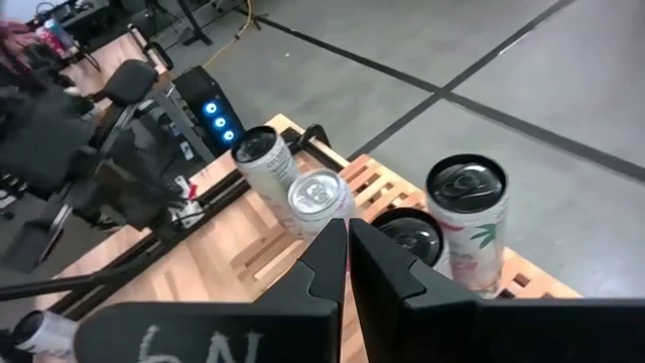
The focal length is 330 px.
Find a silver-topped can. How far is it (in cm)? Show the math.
Location: (320, 198)
Edges: (295, 213), (348, 186)
Apparent size = √((348 - 295)² + (213 - 186)²) = 59 px
Actual size ≈ 5.7 cm
Distance = focal length · actual size / apparent size = 330 · 5.7 / 59 = 31.9 cm
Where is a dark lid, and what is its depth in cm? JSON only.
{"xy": [467, 176], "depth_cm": 23.6}
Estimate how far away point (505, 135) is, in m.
1.679
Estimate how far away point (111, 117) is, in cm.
26.9
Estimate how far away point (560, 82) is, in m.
1.783
